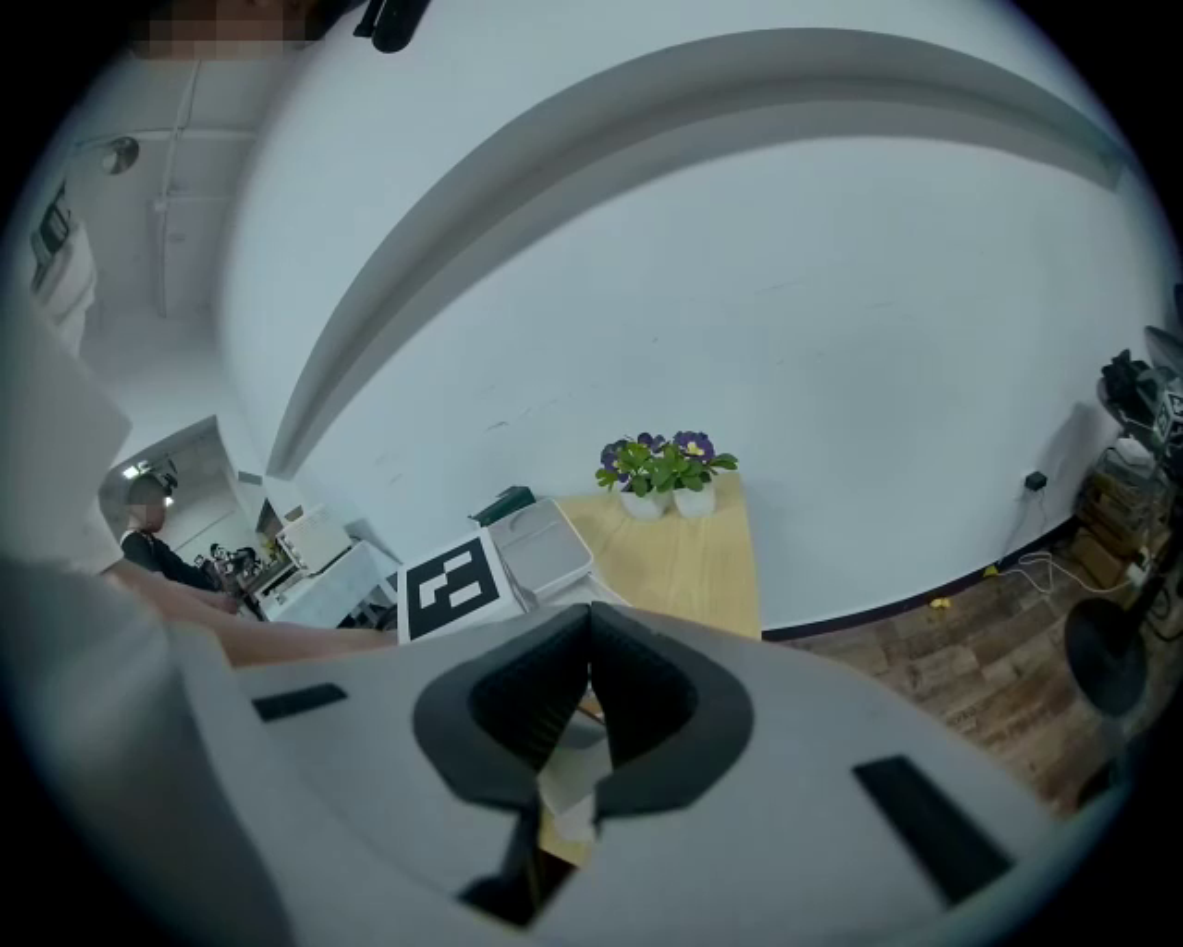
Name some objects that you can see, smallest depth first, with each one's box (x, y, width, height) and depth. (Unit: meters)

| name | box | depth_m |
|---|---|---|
| black and white marker board | [397, 529, 126, 115] | 0.130 |
| potted purple flower | [654, 431, 84, 87] | 0.391 |
| clear plastic container | [490, 499, 103, 106] | 0.397 |
| potted purple flower | [595, 433, 76, 87] | 0.460 |

